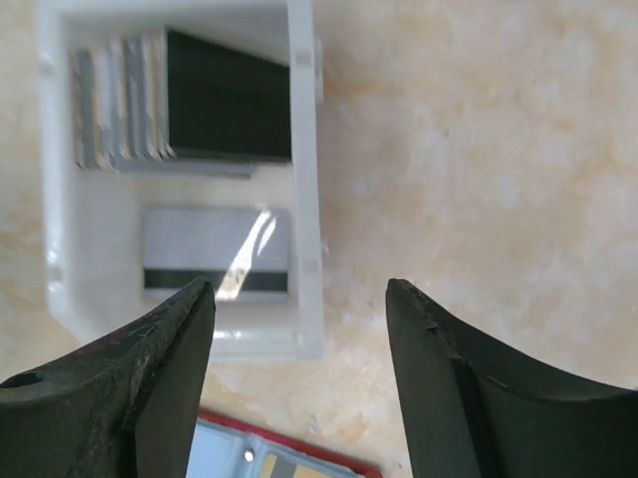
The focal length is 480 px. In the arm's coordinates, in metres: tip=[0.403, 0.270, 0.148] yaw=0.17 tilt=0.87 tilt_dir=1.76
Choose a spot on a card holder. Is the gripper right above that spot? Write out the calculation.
Card holder: at (266, 465)
Where the gripper would land: (306, 268)
Error right in the picture ≈ -0.025 m
Error up in the picture ≈ -0.129 m
Picture right, in the arm's axes = (cos(yaw), sin(yaw)) = (cos(0.17), sin(0.17)) = (0.986, 0.169)
Picture up, in the arm's axes = (-sin(yaw), cos(yaw)) = (-0.169, 0.986)
Move = error right × picture right + error up × picture up = -0.025 × (0.986, 0.169) + (-0.129) × (-0.169, 0.986) = (-0.003, -0.131) m
Target = tip + move = (0.403, 0.270) + (-0.003, -0.131) = (0.400, 0.139) m
Length of the move = √((-0.003)² + (-0.131)²) = 0.131 m
Lined up (within 0.02 m)? 0.131 ≥ 0.02, so no
